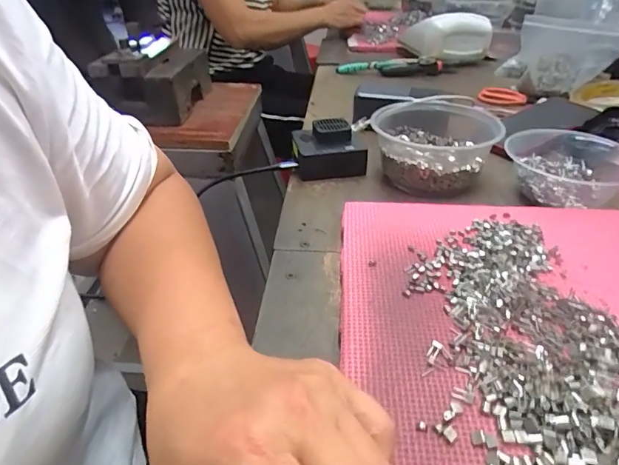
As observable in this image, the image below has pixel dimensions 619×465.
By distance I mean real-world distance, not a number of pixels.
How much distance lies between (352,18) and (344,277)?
94.9 cm

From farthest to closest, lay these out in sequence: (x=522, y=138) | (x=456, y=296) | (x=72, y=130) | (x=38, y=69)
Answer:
(x=522, y=138), (x=456, y=296), (x=72, y=130), (x=38, y=69)

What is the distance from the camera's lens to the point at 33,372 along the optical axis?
20.8cm

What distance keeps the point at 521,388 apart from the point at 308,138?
349 millimetres

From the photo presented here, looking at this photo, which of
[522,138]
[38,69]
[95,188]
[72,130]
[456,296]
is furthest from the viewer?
[522,138]

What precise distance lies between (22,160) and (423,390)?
0.246m

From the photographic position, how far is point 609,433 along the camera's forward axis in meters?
0.219

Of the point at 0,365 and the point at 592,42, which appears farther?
the point at 592,42

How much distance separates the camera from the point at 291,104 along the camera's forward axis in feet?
3.758

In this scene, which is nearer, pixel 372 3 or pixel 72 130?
pixel 72 130

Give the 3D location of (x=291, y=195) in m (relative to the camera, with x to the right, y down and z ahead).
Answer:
(-0.019, -0.040, 0.475)

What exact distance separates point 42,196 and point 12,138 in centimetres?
3.3

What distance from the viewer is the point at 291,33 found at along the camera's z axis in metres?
1.131

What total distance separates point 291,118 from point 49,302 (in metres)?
0.956

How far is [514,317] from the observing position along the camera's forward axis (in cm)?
29.8

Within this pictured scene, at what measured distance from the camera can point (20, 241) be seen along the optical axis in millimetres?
215

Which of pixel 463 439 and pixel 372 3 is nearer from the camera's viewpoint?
pixel 463 439

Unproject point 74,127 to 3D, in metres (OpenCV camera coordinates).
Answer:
(-0.132, -0.059, 0.249)

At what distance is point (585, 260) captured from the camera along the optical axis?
35.0 cm

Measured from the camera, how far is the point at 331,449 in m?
0.156

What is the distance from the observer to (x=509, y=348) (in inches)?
10.80

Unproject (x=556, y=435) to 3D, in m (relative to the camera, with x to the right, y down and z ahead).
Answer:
(0.128, 0.105, 0.227)

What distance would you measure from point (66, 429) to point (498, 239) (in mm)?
325
